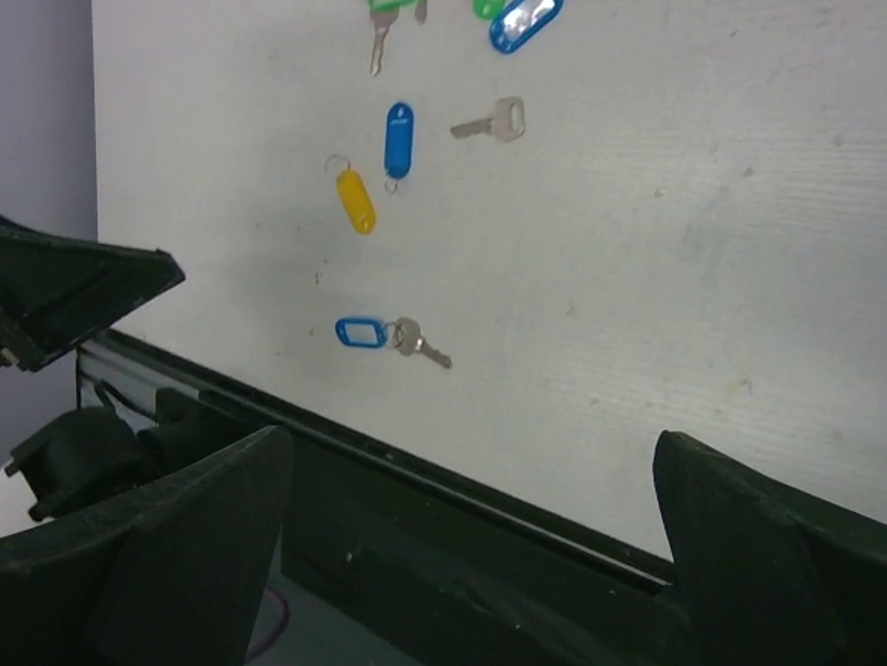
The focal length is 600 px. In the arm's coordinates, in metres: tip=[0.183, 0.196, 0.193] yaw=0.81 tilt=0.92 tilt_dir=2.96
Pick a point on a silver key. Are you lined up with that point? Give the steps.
Silver key: at (506, 125)
Where the gripper would land if lowered vertically: (699, 359)
Error right in the image ~ -0.117 m
Error up in the image ~ 0.130 m
Image right, in the arm's axes = (cos(yaw), sin(yaw)) = (cos(0.81), sin(0.81)) = (0.689, 0.724)
Image up, in the arm's axes = (-sin(yaw), cos(yaw)) = (-0.724, 0.689)
Move = error right * image right + error up * image up = -0.117 * (0.689, 0.724) + 0.130 * (-0.724, 0.689) = (-0.175, 0.005) m
Goal = tip + move = (0.183, 0.196) + (-0.175, 0.005) = (0.008, 0.201) m
Length of the move = sqrt((-0.175)**2 + 0.005**2) = 0.175 m
Lined up (within 0.02 m)? 0.175 >= 0.02, so no
